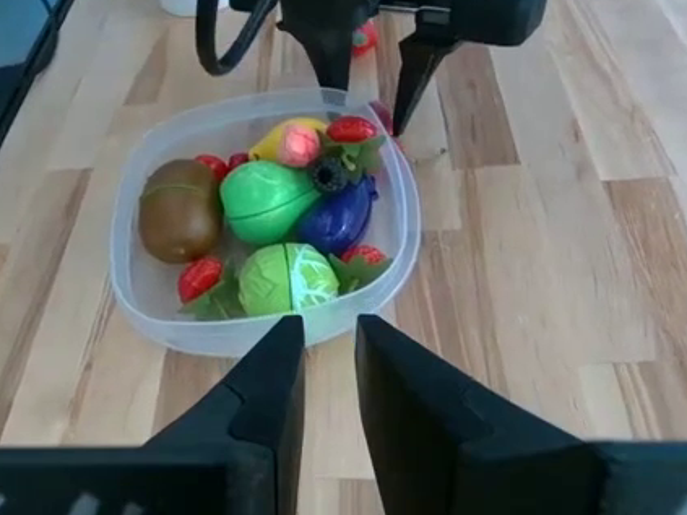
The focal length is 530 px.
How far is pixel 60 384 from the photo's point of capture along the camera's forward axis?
0.291 metres

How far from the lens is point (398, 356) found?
0.085 metres

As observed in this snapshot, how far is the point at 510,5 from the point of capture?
29.4 centimetres

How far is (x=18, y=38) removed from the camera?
1969 mm

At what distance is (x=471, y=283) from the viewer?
310 mm

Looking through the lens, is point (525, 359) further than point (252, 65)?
No

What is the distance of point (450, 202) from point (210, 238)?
15.2cm

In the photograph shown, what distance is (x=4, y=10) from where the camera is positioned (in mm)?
2110

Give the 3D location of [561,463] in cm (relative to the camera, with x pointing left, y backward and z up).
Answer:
(-1.6, -4.2, -1.6)

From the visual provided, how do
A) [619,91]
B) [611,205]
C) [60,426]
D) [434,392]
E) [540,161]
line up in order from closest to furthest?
[434,392]
[60,426]
[611,205]
[540,161]
[619,91]

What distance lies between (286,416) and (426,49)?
0.318 metres

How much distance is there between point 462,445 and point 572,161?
33.3 cm

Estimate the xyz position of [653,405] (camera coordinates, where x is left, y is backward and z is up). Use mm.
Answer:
(-146, -267, -70)

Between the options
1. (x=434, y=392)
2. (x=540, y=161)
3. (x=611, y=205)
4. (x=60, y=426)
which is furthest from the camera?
(x=540, y=161)

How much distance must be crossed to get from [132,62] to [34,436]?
13.14 inches

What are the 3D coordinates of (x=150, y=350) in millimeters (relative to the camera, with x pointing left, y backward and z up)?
(113, -299, -54)

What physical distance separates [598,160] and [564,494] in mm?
353

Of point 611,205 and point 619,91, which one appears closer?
point 611,205

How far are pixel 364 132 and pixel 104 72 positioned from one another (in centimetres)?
29.6

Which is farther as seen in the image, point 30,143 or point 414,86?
point 30,143

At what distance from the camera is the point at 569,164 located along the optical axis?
35.3cm

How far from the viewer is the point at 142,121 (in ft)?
1.356

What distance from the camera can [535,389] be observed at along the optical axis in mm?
275
